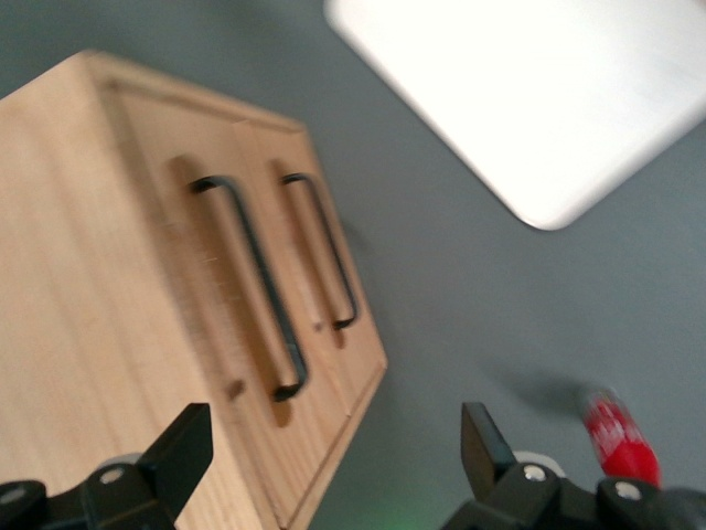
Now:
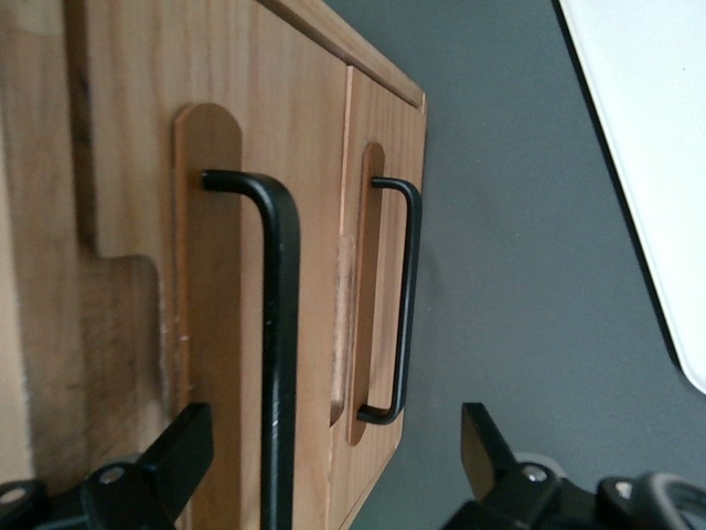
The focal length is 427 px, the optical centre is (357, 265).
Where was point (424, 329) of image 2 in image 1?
[367, 274]
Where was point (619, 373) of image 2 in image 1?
[494, 242]
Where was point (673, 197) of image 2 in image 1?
[470, 121]
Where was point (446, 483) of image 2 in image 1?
[429, 374]
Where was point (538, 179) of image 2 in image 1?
[392, 144]
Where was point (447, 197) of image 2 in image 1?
[343, 180]
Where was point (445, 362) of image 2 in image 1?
[390, 290]
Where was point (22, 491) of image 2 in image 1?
on the gripper
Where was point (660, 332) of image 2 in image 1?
[504, 205]
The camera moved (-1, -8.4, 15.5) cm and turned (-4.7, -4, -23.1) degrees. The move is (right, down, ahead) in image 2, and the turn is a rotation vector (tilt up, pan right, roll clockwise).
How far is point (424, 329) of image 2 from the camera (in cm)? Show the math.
In image 1: (367, 274)
Lens distortion: small
With the camera's turn undone = (367, 274) rotated by (4.7, 4, 23.1) degrees = (399, 249)
Shift in y = 249 - 329 = -80 px
Pixels from centre = 249 - 265 = -16 px
Depth = (focal length × move down - pixels from centre × move ahead) / shift = (427 × (-8.4) - (-16) × 15.5) / (-80) = (-3586.8 - (-248)) / (-80) = -3338.8 / (-80) = 41.7 cm
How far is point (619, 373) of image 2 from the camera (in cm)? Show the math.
In image 1: (494, 242)
Lens distortion: small
With the camera's turn undone = (494, 242) rotated by (4.7, 4, 23.1) degrees = (532, 270)
Shift in y = 270 - 373 = -103 px
Pixels from centre = 270 - 265 = 5 px
Depth = (focal length × move down - pixels from centre × move ahead) / shift = (427 × (-8.4) - 5 × 15.5) / (-103) = (-3586.8 - 77.5) / (-103) = -3664.3 / (-103) = 35.6 cm
